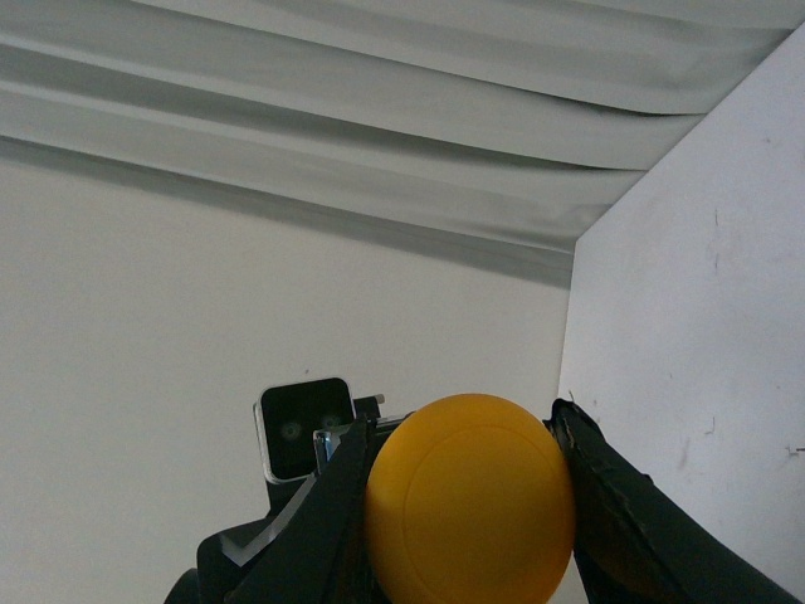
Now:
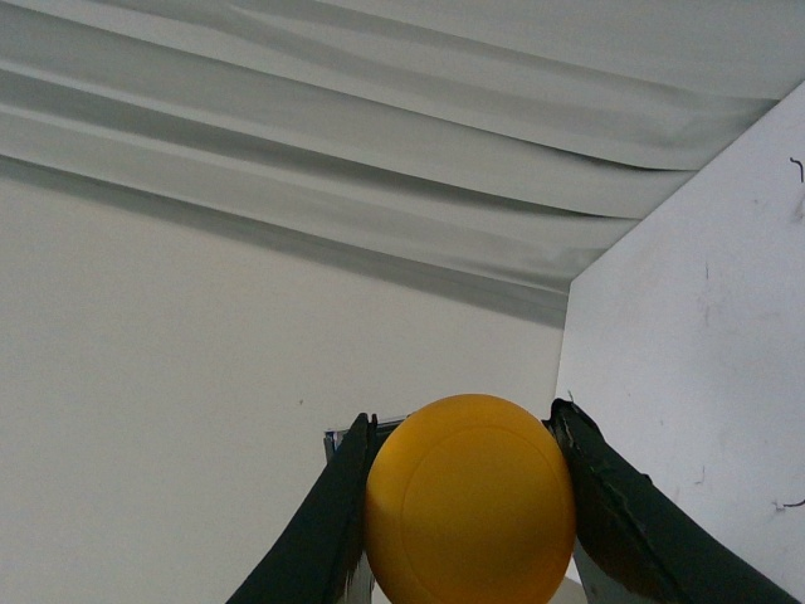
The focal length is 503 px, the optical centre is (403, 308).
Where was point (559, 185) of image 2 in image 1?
[560, 137]
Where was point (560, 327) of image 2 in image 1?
[566, 288]
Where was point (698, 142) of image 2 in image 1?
[706, 83]
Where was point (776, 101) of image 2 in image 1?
[790, 31]
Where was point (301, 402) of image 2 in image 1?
[307, 371]
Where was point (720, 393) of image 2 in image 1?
[730, 341]
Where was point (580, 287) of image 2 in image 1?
[586, 245]
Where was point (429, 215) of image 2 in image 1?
[428, 176]
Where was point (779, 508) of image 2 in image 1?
[792, 453]
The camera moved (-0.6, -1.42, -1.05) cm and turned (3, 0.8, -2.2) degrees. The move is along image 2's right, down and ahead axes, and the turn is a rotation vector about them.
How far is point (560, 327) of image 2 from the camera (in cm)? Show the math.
Same point in image 1: (566, 288)
Lens distortion: small
Without the rotation = (566, 288) rotated by (-3, -0.8, 2.2) degrees = (558, 320)
Shift in y = 320 − 327 = -7 px, too small to triangulate
Estimated depth ≈ 93.6 cm
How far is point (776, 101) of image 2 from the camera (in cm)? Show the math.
Same point in image 1: (790, 31)
Lens distortion: small
Without the rotation = (790, 31) rotated by (-3, -0.8, 2.2) degrees = (779, 81)
Shift in y = 81 − 101 = -20 px
Pixels from centre = 81 − 308 = -227 px
Depth = (focal length × move down − pixels from centre × move ahead) / shift = (503 × (-1.42) − (-227) × (-1.05)) / (-20) = (-714.26 − 238.35) / (-20) = -952.61 / (-20) = 47.6 cm
